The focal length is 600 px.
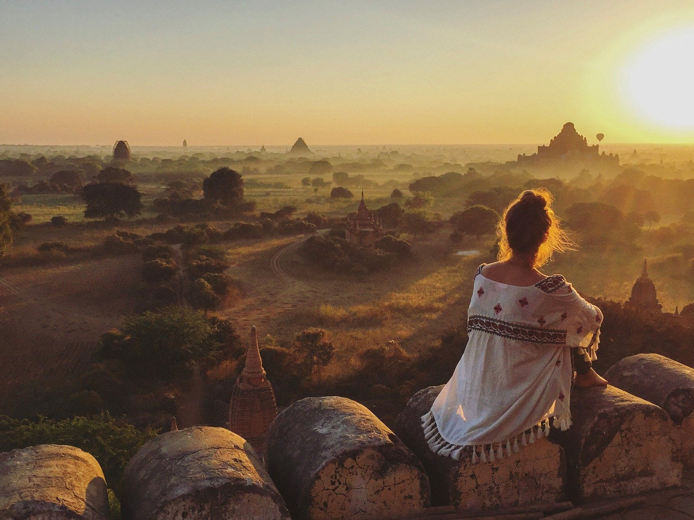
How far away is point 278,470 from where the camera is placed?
3.13 metres

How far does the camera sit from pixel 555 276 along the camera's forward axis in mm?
3047

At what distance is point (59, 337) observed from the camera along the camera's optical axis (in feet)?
56.4

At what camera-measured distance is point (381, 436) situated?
117 inches

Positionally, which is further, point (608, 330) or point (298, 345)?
point (298, 345)

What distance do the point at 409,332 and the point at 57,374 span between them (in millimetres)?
9651

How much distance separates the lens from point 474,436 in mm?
3029

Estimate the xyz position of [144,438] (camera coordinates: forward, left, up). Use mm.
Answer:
(9643, 3276, -2883)

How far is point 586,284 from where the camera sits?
23703mm

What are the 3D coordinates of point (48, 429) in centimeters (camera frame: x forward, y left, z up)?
(934, 466, -265)

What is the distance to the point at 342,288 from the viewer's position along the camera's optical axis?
23626 millimetres

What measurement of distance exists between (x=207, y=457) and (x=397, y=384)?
1136 centimetres

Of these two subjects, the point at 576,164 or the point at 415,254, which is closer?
the point at 415,254

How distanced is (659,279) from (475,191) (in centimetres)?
2493

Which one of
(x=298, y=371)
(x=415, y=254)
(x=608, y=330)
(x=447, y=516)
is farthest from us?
(x=415, y=254)

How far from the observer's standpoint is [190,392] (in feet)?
46.4

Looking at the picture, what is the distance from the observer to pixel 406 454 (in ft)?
9.80

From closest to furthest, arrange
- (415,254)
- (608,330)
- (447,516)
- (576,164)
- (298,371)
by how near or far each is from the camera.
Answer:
1. (447,516)
2. (608,330)
3. (298,371)
4. (415,254)
5. (576,164)

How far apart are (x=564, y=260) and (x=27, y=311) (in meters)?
22.5

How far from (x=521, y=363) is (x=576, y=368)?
1.92 ft

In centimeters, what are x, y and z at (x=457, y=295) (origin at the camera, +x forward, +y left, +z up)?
(2236, -416, -133)

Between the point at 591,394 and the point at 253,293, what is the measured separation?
64.2 ft

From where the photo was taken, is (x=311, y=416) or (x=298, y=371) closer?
(x=311, y=416)
